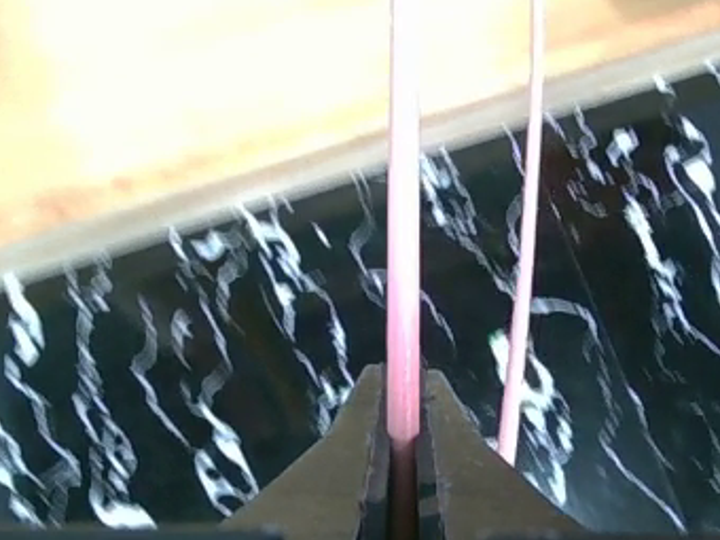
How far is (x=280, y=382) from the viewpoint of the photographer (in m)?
0.442

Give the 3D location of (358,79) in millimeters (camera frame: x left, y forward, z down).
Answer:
(0, 490, -112)

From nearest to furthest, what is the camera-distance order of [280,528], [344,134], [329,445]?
[280,528]
[329,445]
[344,134]

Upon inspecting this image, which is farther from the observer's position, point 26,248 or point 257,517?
point 26,248

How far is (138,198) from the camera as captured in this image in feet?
1.395

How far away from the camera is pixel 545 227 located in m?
0.462

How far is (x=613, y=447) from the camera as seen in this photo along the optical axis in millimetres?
421

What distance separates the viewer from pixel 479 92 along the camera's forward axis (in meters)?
0.435

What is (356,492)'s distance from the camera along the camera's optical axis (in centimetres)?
8.8

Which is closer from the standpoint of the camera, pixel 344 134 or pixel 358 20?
pixel 344 134

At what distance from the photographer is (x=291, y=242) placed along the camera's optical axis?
46.7 centimetres

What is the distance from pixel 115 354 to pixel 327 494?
0.387m

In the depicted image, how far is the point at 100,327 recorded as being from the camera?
457 mm

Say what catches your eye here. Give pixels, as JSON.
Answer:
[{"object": "hanger", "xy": [403, 87]}]

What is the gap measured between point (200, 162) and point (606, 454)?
10.18 inches

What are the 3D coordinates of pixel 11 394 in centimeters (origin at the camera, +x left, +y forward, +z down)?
(18.3, 44.7, 6.6)

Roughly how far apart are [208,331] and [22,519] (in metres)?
0.132

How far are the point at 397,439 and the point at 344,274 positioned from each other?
1.160 feet
